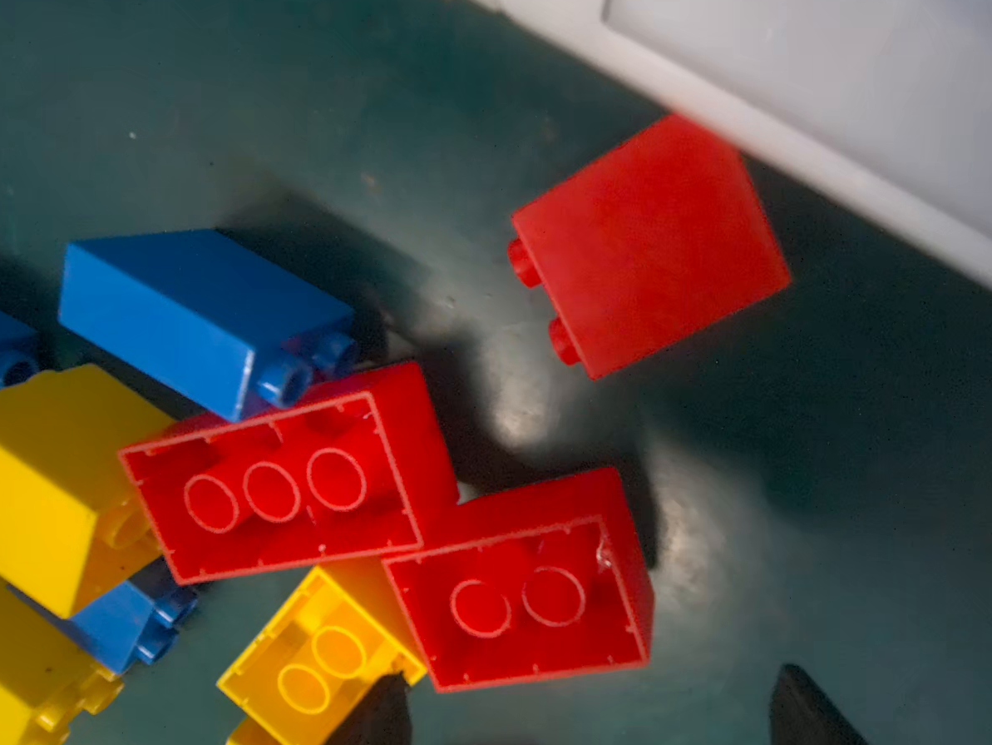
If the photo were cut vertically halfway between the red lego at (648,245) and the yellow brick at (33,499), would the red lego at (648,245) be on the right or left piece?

right

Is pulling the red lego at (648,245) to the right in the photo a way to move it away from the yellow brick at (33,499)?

yes

